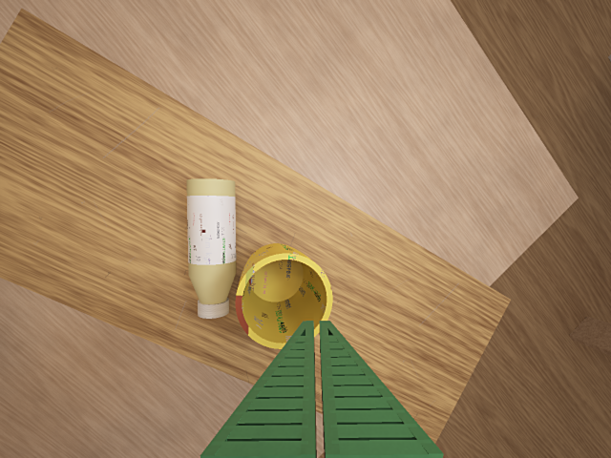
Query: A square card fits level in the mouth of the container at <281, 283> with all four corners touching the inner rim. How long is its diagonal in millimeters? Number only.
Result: 66
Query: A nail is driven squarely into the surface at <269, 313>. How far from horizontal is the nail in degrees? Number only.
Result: 3
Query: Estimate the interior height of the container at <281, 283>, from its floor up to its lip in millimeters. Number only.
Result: 93
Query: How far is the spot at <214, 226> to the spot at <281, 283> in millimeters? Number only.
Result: 100
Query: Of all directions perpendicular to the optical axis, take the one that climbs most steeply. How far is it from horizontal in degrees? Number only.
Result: 11
